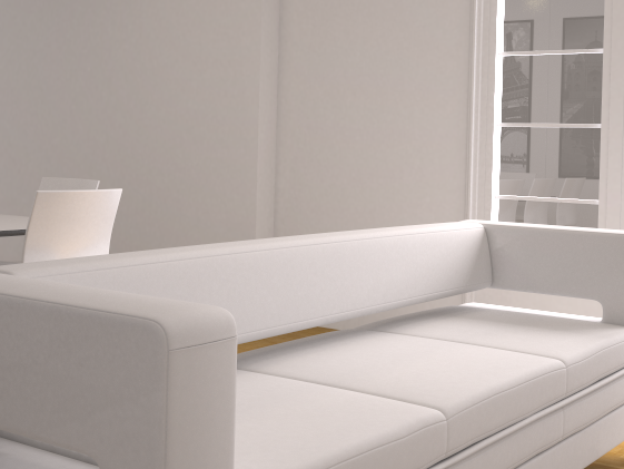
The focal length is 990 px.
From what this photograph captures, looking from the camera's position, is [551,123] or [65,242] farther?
[551,123]

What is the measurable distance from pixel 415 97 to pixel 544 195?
39.0 inches

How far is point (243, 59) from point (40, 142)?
209cm

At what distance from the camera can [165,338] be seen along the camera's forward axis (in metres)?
1.65

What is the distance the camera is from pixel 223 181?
6.54 m

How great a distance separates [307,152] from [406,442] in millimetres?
4208

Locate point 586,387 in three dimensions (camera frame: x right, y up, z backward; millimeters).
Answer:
(884, -489, -3177)

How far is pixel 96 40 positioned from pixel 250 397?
5.28 m

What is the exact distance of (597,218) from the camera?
17.2ft

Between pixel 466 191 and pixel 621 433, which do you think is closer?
pixel 621 433

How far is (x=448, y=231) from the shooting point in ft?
12.2

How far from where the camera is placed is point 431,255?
358 cm

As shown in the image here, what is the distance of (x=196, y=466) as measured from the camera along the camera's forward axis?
172 cm

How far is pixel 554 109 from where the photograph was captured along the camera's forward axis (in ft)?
17.6

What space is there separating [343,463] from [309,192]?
435 cm

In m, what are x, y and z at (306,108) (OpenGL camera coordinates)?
(-0.04, 0.81, -6.32)

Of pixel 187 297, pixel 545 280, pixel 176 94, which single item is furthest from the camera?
pixel 176 94

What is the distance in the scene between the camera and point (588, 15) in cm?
521

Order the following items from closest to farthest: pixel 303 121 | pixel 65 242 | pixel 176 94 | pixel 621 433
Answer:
pixel 621 433 → pixel 65 242 → pixel 303 121 → pixel 176 94

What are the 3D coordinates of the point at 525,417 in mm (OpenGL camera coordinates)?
(601, -511, -2791)

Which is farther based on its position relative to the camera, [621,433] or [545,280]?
[545,280]

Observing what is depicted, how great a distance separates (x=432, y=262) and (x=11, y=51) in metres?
5.29

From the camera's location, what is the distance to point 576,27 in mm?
5252
